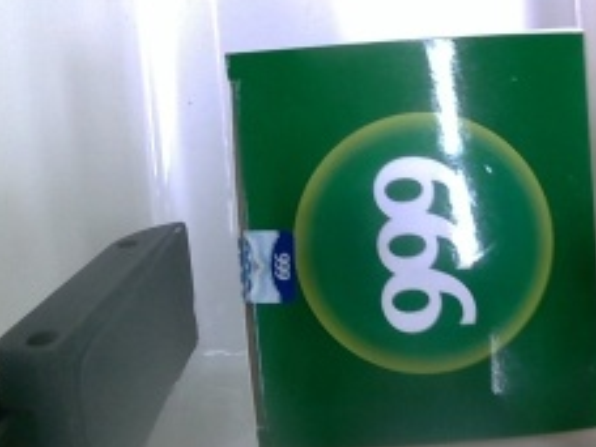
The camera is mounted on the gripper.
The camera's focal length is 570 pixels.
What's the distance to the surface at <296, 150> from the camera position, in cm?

12.6 centimeters

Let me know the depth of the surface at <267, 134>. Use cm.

12.6 centimeters

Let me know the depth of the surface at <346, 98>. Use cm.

12.3 centimeters

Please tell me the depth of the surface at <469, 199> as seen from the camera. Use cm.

12.1 centimeters

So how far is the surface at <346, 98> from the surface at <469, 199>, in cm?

3.5 centimeters

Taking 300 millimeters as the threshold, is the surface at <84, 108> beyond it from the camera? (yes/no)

no

